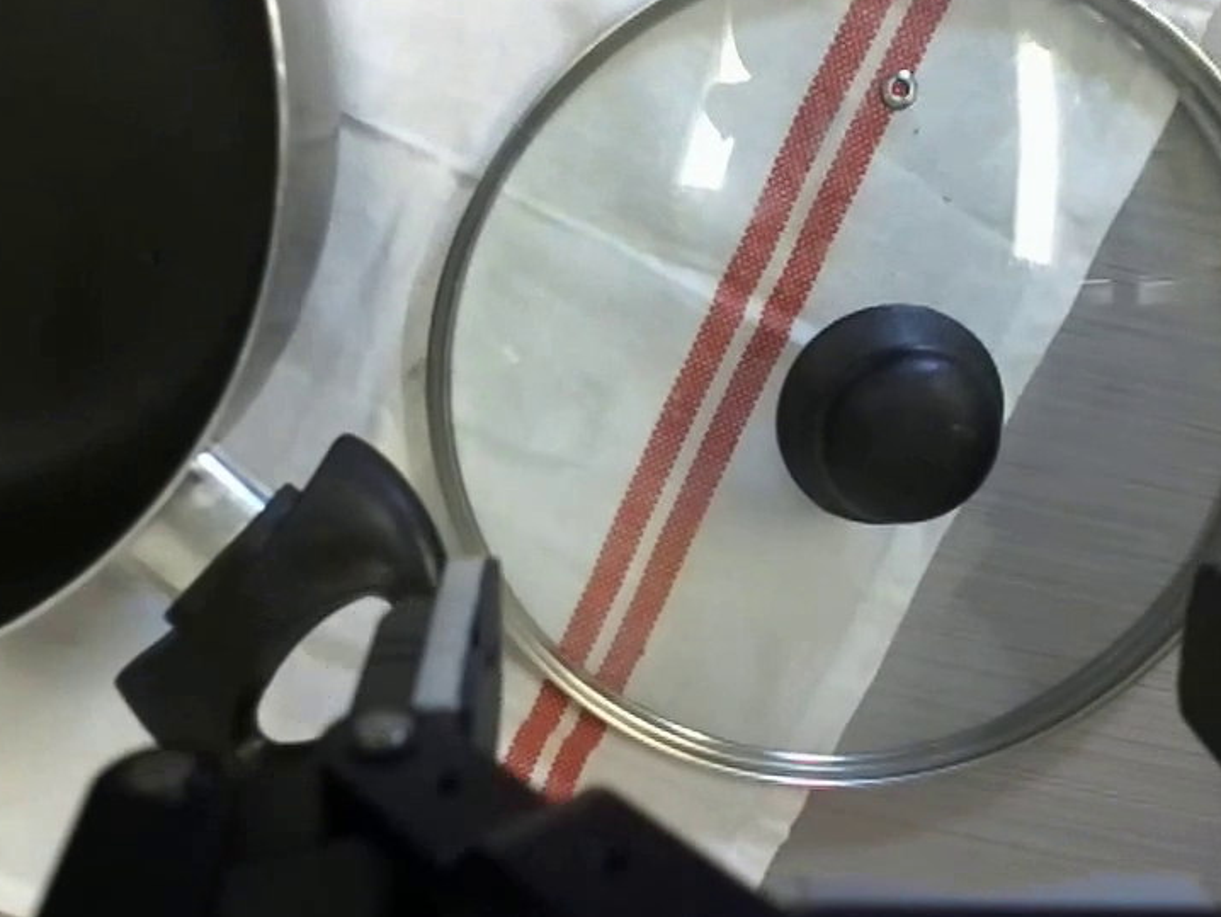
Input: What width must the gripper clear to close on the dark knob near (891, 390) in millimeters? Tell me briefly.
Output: 60 mm, roughly.
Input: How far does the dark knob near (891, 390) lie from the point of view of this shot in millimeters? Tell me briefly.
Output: 331 mm or so.
